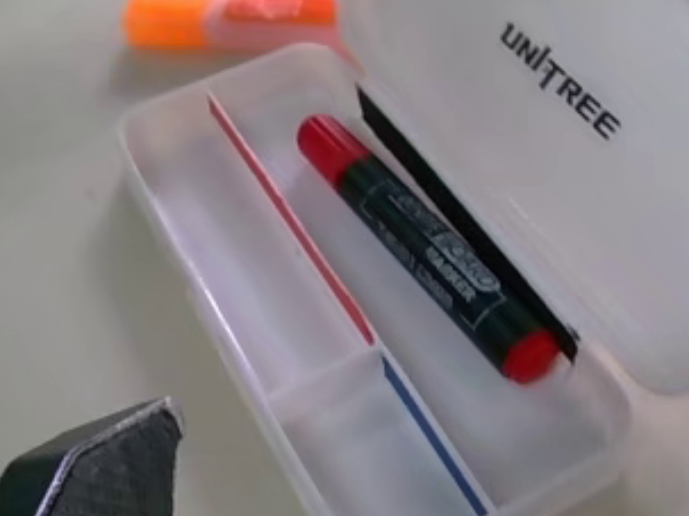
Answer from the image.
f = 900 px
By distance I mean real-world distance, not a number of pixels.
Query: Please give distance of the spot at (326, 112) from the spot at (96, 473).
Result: 266 mm.
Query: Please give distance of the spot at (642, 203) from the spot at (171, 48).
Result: 212 mm.
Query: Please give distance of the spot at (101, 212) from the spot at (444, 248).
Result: 125 mm.
